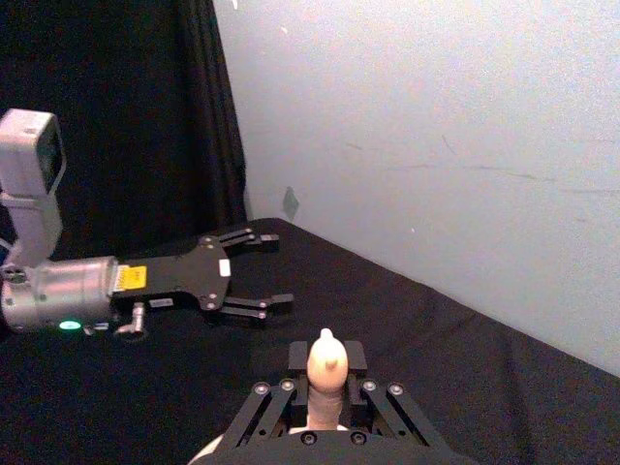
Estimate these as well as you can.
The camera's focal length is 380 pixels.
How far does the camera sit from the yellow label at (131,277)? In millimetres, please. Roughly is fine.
324mm

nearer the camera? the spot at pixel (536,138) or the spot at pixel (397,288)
the spot at pixel (536,138)

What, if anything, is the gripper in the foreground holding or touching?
A pale, peach-coloured object with a rounded top.

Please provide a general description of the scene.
The view shows a workspace covered in dark fabric, with a pale wall to the right and a black curtain in the background. Another robotic arm with an open two-fingered gripper extends from the left. In the foreground, the jaws of the camera's own gripper are positioned around a pale, rounded object.

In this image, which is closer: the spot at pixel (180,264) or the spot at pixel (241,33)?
the spot at pixel (180,264)

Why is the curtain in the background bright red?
It is not red; the curtain is black.

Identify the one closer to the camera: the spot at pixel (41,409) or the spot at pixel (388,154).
the spot at pixel (41,409)

